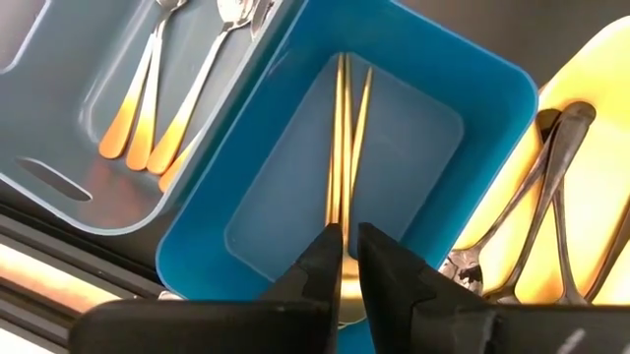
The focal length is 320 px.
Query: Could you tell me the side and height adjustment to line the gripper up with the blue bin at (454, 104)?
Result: Jog 3.2 inches to the right and 1.2 inches up.
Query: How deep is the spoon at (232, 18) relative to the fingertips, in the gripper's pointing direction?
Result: 5.9 inches from the fingertips.
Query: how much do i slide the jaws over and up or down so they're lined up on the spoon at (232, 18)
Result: The move is 2.8 inches to the left and 3.4 inches up.
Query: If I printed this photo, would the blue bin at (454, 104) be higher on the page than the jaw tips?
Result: Yes.
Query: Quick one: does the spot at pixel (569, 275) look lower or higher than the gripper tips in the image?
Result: In the image, the spot at pixel (569, 275) appears lower than the gripper tips.
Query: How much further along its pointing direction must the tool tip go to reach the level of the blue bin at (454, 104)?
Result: The blue bin at (454, 104): 4.8 inches.
